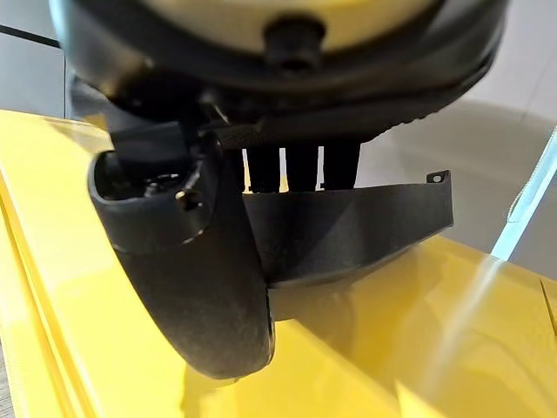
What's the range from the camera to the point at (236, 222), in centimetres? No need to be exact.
6 cm
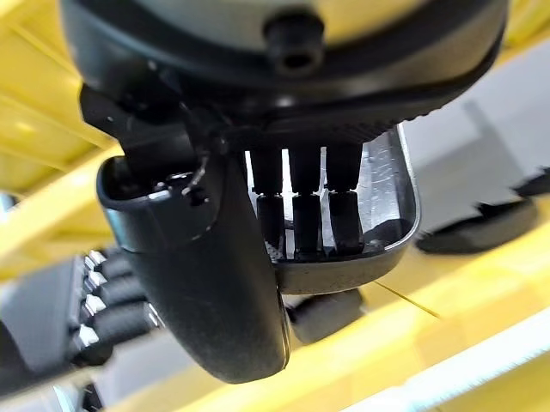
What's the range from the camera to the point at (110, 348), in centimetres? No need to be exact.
16 cm
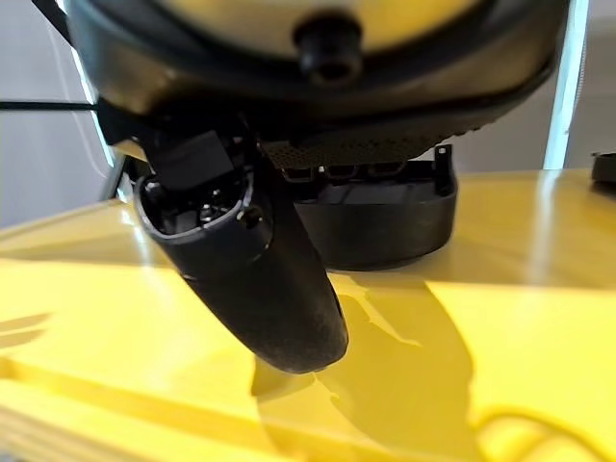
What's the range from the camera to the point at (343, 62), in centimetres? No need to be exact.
5 cm
